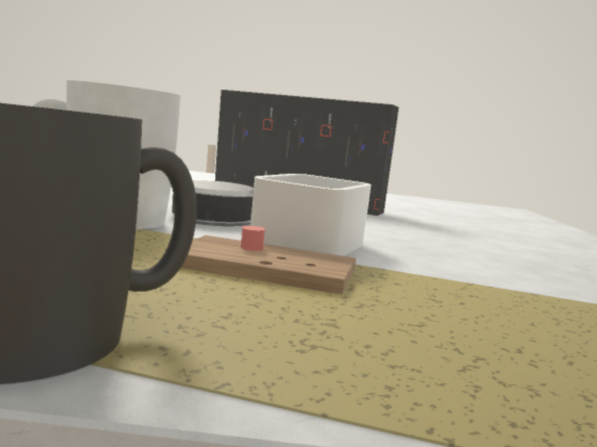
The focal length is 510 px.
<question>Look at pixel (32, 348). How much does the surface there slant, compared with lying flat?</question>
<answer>Approximately 83°</answer>
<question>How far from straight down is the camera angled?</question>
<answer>Approximately 80°</answer>
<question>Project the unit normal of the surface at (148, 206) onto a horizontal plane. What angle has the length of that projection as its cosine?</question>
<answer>Approximately 7°</answer>
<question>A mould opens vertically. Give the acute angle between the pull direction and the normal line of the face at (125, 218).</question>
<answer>Approximately 88°</answer>
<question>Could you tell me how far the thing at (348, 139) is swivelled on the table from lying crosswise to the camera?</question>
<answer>Approximately 24°</answer>
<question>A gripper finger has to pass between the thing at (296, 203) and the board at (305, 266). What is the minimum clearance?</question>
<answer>Approximately 1.2 centimeters</answer>
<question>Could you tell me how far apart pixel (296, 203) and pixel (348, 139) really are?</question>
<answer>Approximately 31.2 centimeters</answer>
